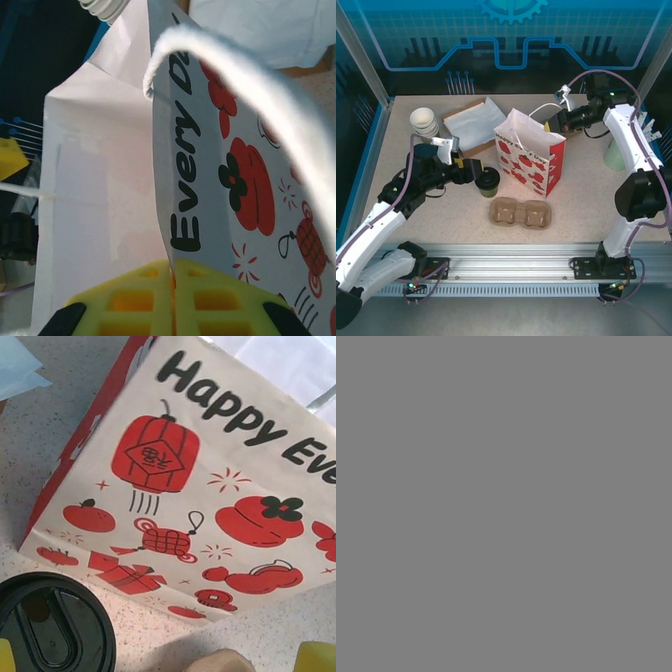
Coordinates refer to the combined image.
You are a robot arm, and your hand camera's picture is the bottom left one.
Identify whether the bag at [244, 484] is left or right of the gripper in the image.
right
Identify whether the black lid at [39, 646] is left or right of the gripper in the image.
left
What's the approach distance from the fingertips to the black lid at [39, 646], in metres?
0.080 metres
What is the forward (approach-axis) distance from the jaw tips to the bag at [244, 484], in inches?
5.1 inches
